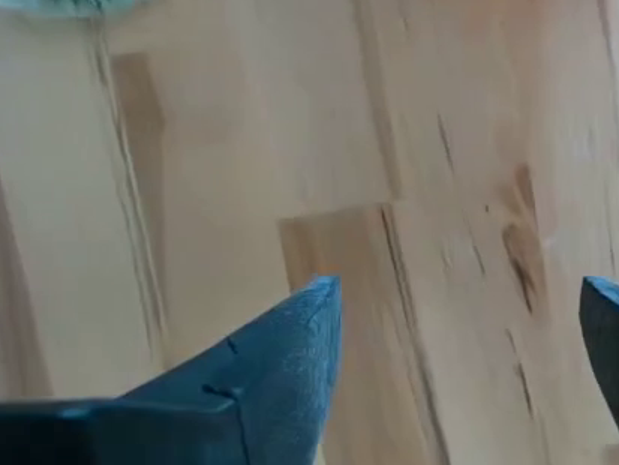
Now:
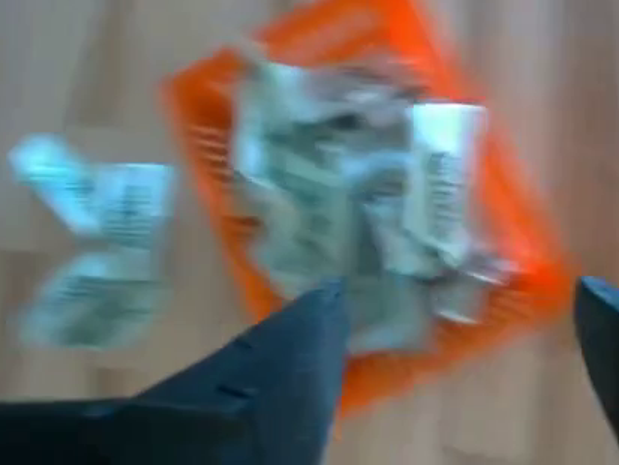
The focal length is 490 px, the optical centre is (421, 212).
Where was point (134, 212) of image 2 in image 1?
out of view
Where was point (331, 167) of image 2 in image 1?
out of view
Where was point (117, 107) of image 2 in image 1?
out of view
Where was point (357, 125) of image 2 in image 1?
out of view
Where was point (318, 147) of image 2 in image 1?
out of view
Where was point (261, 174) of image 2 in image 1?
out of view
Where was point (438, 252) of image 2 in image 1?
out of view
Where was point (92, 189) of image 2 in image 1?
out of view
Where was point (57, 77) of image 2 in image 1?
out of view
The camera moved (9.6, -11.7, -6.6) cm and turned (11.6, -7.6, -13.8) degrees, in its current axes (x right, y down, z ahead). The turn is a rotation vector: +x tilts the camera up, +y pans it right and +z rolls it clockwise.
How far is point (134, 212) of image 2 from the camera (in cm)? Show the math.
Match in image 1: out of view, so can't triangulate
Depth by eye ≈ 25.0 cm
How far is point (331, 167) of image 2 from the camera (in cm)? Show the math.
Match in image 1: out of view, so can't triangulate
Depth by eye ≈ 19.3 cm
